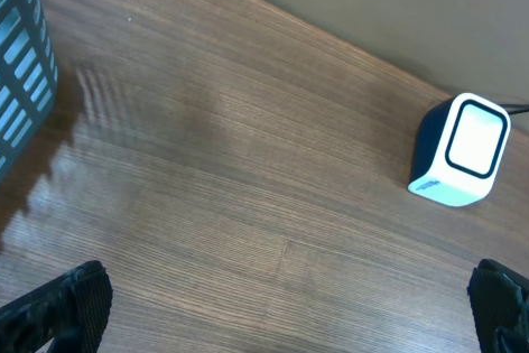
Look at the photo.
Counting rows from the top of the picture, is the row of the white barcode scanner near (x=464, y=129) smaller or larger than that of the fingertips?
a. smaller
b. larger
a
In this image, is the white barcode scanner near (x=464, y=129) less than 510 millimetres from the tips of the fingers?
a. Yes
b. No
a
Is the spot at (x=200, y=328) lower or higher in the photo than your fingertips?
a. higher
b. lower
b
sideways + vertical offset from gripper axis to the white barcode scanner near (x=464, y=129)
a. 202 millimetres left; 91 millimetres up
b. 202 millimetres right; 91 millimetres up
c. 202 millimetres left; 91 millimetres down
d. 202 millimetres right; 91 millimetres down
d
